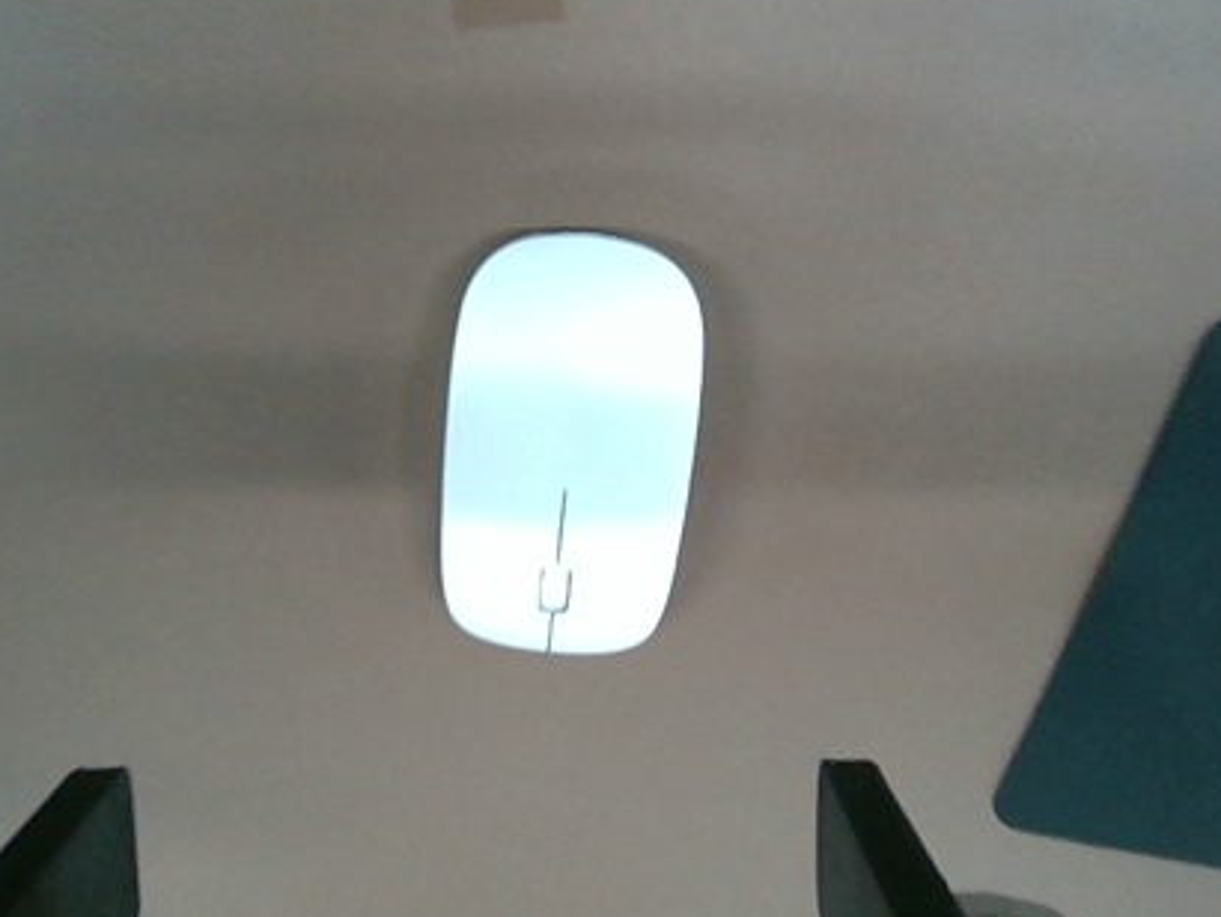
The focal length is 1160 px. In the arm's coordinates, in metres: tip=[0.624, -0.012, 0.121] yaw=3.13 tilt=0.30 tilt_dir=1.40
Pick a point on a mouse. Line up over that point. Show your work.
Mouse: at (573, 486)
Going straight down, the gripper lands at: (532, 423)
Error right in the picture ≈ 0.009 m
Error up in the picture ≈ -0.016 m
Picture right, in the arm's axes = (cos(yaw), sin(yaw)) = (cos(3.13), sin(3.13)) = (-1.000, 0.012)
Picture up, in the arm's axes = (-sin(yaw), cos(yaw)) = (-0.012, -1.000)
Move = error right × picture right + error up × picture up = 0.009 × (-1.000, 0.012) + (-0.016) × (-0.012, -1.000) = (-0.009, 0.016) m
Target = tip + move = (0.624, -0.012) + (-0.009, 0.016) = (0.615, 0.004) m
Distance to move = √((-0.009)² + 0.016²) = 0.018 m
Already lined up (within 0.02 m)? 0.018 < 0.02, so yes
